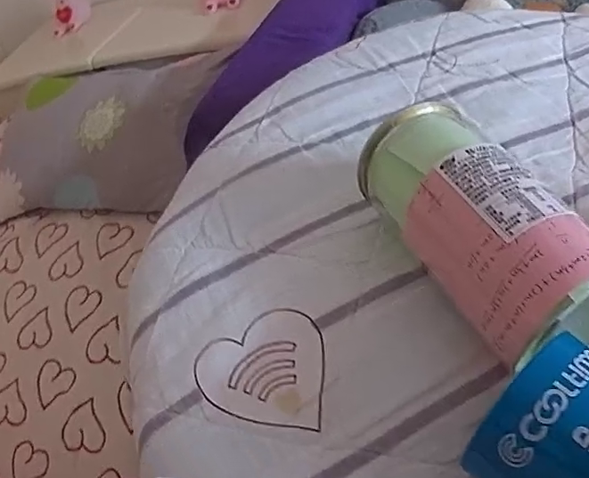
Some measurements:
The depth of the point at x=17, y=70 is 136.0 cm.
As the crow flies, the point at x=32, y=11 to the point at x=170, y=476 is 185.9 cm.
The depth of the point at x=114, y=284 is 94.1 cm.
The offset in depth of the point at x=350, y=288 relative to the point at x=514, y=333 is 7.9 cm.
The z-distance from the camera to the point at x=170, y=476 is 23.3 cm.
